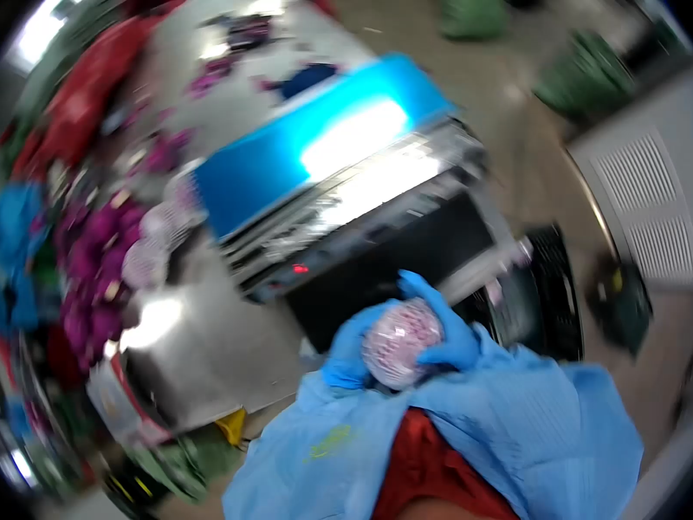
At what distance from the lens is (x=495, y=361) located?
290mm

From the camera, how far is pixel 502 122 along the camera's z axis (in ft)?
4.150

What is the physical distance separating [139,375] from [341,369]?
0.718 m

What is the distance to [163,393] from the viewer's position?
0.597 metres

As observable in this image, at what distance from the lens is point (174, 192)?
1.591 ft

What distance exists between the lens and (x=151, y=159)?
0.617 m

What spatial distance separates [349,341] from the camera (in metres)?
0.368

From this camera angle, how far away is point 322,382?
349 mm

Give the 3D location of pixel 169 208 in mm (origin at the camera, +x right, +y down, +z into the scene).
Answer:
(-395, -115, 490)

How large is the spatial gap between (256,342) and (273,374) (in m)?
0.085

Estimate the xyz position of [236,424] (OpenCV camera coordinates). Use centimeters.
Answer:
(-57.6, 85.0, 110.5)

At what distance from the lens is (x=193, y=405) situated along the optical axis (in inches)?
23.56

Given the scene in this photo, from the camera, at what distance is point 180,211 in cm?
50.0

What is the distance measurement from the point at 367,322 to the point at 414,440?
20.2cm

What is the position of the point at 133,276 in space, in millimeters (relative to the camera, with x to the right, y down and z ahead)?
(-533, 40, 506)
